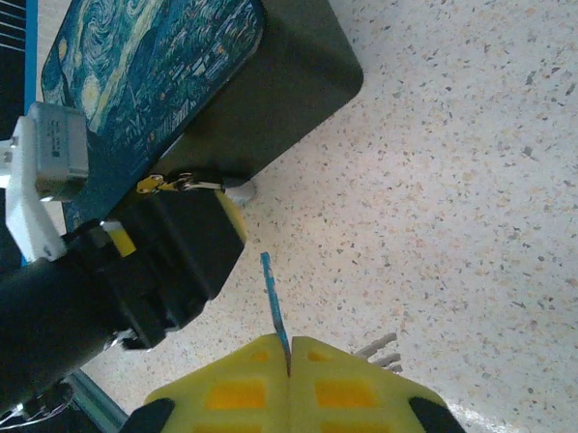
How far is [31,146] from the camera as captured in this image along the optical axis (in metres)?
0.183

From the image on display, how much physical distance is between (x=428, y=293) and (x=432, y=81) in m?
0.109

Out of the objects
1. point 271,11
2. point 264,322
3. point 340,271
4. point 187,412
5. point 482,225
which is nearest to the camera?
point 187,412

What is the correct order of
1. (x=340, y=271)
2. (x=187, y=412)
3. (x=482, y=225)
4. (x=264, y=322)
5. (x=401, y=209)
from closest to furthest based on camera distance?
(x=187, y=412), (x=482, y=225), (x=401, y=209), (x=340, y=271), (x=264, y=322)

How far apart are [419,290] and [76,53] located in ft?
0.958

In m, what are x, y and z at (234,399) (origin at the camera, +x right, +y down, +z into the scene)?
(-0.010, 0.035, 0.071)

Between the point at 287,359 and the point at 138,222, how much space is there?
0.413 ft

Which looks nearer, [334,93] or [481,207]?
[481,207]

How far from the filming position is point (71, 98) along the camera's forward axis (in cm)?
28.9

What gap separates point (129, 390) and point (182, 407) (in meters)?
0.419

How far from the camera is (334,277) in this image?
0.768ft

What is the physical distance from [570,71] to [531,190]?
0.167 feet

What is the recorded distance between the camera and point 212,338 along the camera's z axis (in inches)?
12.36

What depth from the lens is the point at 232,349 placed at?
0.297 meters

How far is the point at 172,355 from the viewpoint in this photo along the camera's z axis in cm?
35.4

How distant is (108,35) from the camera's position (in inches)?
9.57

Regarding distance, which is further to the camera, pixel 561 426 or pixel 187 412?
pixel 561 426

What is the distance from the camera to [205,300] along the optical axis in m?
0.187

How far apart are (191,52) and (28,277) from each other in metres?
0.127

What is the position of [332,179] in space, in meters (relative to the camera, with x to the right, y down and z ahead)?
(0.027, -0.023, 0.234)

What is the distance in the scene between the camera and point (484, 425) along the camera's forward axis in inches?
7.03

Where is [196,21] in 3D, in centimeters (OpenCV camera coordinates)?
(-4.4, -9.2, 17.7)

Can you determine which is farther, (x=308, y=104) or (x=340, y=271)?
(x=340, y=271)
